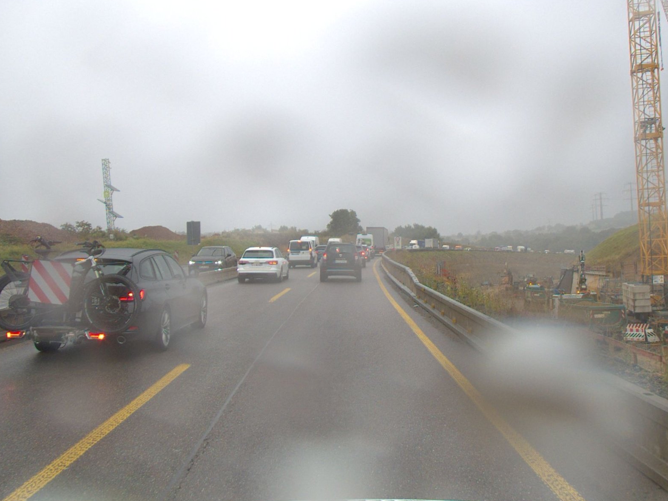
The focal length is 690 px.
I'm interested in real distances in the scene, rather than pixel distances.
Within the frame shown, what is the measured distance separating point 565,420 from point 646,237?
50626 millimetres

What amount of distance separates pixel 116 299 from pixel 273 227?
18.9 m

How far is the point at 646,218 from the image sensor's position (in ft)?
169

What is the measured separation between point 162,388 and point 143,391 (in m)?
0.66

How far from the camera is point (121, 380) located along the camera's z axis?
823 cm

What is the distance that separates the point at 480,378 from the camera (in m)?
8.03

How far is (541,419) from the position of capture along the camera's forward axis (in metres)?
6.31

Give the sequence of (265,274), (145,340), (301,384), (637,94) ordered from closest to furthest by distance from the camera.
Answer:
(301,384) < (145,340) < (265,274) < (637,94)

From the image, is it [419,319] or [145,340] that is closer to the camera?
[145,340]

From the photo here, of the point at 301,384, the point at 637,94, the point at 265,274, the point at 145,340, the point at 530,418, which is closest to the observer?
the point at 530,418

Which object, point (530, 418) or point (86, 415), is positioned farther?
point (86, 415)

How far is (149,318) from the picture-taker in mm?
8464

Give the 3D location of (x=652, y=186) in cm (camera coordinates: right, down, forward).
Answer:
(2414, -461, 5146)

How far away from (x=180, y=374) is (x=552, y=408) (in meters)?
4.44

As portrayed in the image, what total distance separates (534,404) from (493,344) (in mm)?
2346

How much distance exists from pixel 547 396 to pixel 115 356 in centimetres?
494

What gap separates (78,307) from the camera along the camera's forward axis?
26.9 feet

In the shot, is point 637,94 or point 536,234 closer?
point 536,234

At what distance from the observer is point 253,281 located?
27160 millimetres

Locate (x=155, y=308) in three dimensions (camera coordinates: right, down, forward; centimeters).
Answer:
(-226, 70, 878)

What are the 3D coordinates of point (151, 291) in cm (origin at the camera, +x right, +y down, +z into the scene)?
(-229, 49, 863)

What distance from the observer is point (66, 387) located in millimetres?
7885

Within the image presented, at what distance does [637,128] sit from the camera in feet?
171
